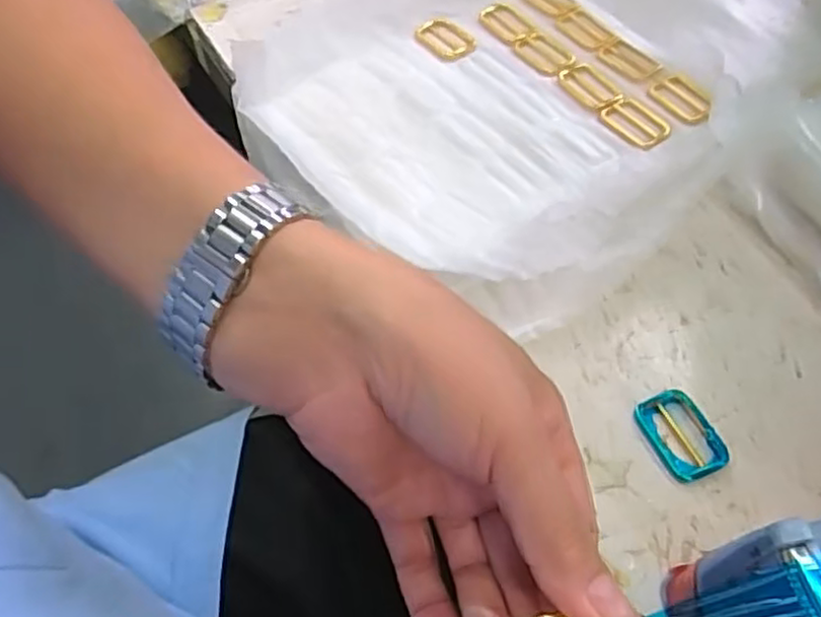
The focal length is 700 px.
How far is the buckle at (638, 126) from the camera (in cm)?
46.6
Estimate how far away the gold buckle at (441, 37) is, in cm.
52.3
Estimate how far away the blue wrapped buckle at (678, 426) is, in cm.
34.2
